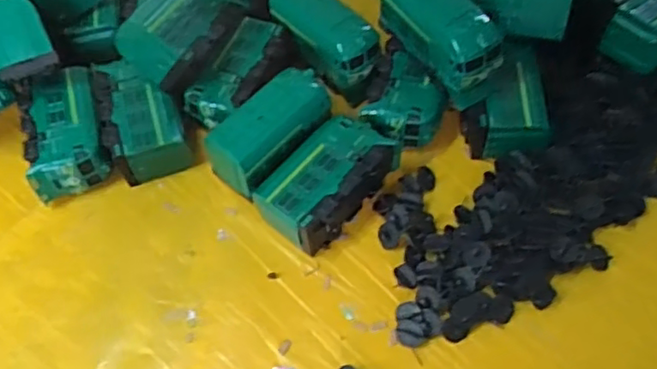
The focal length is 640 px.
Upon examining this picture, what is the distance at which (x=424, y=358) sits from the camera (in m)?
0.39

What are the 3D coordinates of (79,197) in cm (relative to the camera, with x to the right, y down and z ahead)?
(-18.0, 1.0, 46.3)

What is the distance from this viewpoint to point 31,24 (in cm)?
44.0

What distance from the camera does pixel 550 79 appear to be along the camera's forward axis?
46.8 cm

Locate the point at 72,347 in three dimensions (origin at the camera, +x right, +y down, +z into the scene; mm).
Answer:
(-163, 104, 408)

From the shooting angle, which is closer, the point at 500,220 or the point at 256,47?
the point at 500,220

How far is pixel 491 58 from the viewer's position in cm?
41.5

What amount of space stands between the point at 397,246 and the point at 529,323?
94 mm

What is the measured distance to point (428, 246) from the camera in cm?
42.1

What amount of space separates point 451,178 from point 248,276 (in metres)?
0.16

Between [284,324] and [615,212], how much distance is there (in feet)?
0.74

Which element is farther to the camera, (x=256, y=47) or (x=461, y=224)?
(x=256, y=47)

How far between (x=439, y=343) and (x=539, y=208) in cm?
11.6

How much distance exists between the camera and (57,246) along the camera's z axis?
1.460 feet

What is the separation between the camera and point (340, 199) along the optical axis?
0.41 m

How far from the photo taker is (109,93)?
1.519 feet

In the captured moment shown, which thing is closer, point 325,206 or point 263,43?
point 325,206

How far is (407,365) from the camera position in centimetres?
38.8

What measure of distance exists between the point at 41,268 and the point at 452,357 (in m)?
0.28

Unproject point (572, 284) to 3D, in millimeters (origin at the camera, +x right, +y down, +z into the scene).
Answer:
(155, 63, 405)
